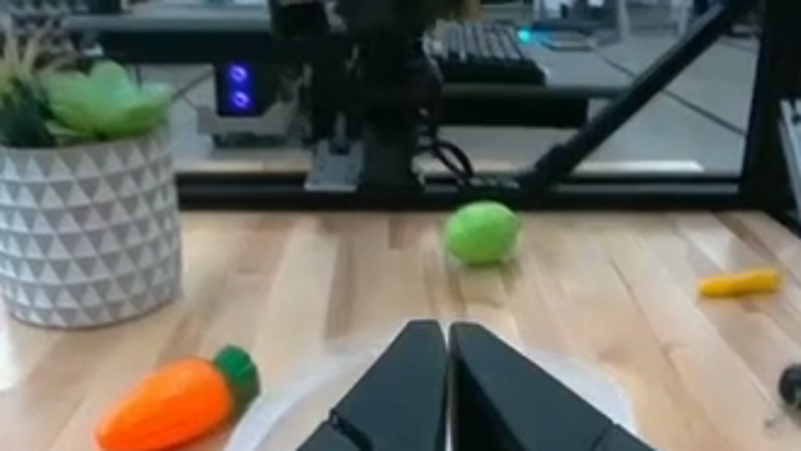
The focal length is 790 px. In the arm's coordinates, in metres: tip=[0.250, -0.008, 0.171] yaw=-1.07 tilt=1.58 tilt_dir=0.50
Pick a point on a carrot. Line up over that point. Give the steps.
Carrot: pixel (191, 396)
Going straight down, the gripper lands: below the image
Gap right in the image ≈ -0.111 m
Gap up in the image ≈ 0.266 m
Image right, in the arm's axes = (cos(yaw), sin(yaw)) = (cos(-1.07), sin(-1.07)) = (0.480, -0.877)
Image up, in the arm's axes = (-sin(yaw), cos(yaw)) = (0.877, 0.480)
Move = gap right * image right + gap up * image up = -0.111 * (0.480, -0.877) + 0.266 * (0.877, 0.480) = (0.180, 0.225) m
Goal = tip + move = (0.250, -0.008) + (0.180, 0.225) = (0.430, 0.217) m
Distance to move = sqrt(0.180^2 + 0.225^2) = 0.288 m
Lined up before the move (within 0.02 m)? 0.288 >= 0.02, so no
